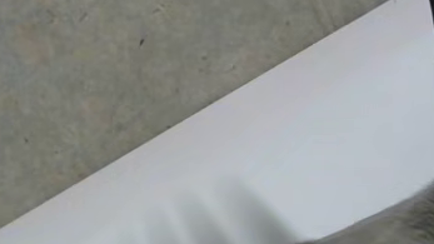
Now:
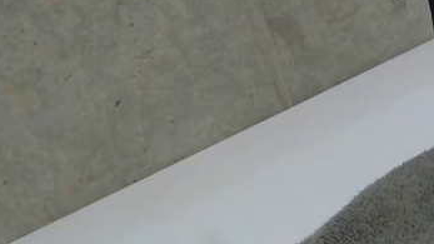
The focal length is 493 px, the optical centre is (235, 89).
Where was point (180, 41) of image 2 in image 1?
out of view
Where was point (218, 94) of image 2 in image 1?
[251, 24]
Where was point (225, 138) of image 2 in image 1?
[263, 72]
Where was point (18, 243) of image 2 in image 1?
[49, 204]
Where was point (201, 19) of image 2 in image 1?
out of view
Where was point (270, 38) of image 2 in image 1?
out of view
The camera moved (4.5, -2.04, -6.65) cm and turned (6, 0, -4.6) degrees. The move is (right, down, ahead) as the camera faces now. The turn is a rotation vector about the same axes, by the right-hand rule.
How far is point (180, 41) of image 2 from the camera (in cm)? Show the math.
Same point in image 1: out of view, so can't triangulate
Depth by eye ≈ 62.3 cm
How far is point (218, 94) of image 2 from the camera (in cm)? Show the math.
Same point in image 1: (251, 24)
Lens distortion: small
Without the rotation = (251, 24) rotated by (-6, 0, 4.6) degrees = (254, 77)
Parallax in x = 254 - 218 = 36 px
Pixels from centre = 254 - 235 = 19 px
Depth = (focal length · move right - pixels from centre · move ahead) / parallax = (493 · 4.5 - 19 · (-6.65)) / 36 = (2218.5 - (-126.35)) / 36 = 2344.85 / 36 = 65.1 cm
